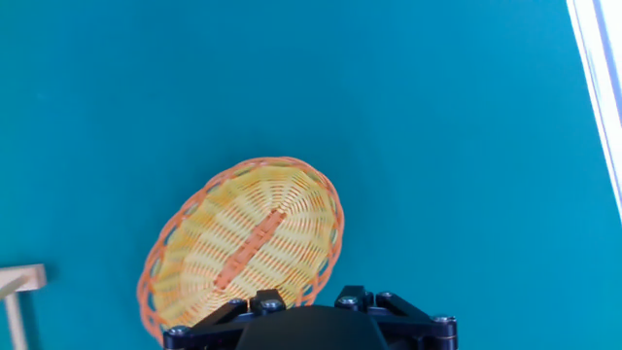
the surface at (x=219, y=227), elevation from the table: 1.8 cm
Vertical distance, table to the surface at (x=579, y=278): 0.0 cm
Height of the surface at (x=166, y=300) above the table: 2.5 cm
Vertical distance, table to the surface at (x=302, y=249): 2.0 cm
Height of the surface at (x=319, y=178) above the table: 1.6 cm
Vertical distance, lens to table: 42.2 cm
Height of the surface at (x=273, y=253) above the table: 2.0 cm
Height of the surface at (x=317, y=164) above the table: 0.0 cm
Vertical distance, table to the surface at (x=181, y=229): 2.0 cm
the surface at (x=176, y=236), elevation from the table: 2.1 cm
